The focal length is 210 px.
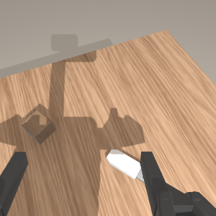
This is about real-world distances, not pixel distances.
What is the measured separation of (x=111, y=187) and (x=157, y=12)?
1.831 m

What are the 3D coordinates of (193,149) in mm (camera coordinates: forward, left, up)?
(229, -92, -44)

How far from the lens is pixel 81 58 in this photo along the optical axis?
0.300m

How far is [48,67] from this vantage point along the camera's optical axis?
290 mm

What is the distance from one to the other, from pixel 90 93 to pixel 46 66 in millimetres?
79

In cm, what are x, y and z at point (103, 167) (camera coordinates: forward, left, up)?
(21.7, 0.5, -6.2)

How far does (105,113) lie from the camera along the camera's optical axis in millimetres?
252

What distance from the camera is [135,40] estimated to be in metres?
0.321

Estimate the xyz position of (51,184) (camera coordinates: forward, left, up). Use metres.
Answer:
(0.207, 0.057, -0.077)

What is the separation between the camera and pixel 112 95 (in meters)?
0.266

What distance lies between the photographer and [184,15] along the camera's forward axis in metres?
1.745

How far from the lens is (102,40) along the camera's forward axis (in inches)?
62.06

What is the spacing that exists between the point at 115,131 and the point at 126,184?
6.0 cm

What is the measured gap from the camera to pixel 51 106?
25.6 centimetres

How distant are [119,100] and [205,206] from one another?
0.174 meters

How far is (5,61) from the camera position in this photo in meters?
1.458
